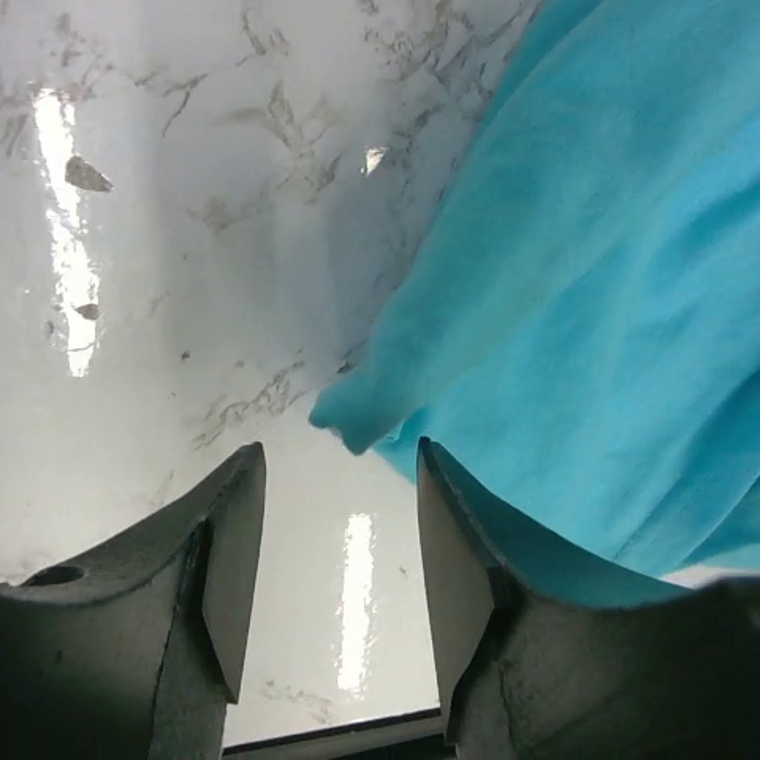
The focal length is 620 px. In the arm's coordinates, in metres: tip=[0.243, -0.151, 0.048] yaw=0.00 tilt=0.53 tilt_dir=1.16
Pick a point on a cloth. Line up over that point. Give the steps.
Cloth: pixel (611, 328)
Where the gripper would land: (308, 396)
Error right in the image ≈ 0.087 m
Error up in the image ≈ 0.020 m
Image right, in the arm's axes = (cos(yaw), sin(yaw)) = (cos(0.00), sin(0.00)) = (1.000, 0.000)
Image up, in the arm's axes = (-sin(yaw), cos(yaw)) = (0.000, 1.000)
Move = error right × image right + error up × image up = 0.087 × (1.000, 0.000) + 0.020 × (0.000, 1.000) = (0.087, 0.020) m
New position = tip + move = (0.243, -0.151) + (0.087, 0.020) = (0.330, -0.131) m
Distance to move = √(0.087² + 0.020²) = 0.089 m
Lined up before the move (within 0.02 m)? 0.089 ≥ 0.02, so no
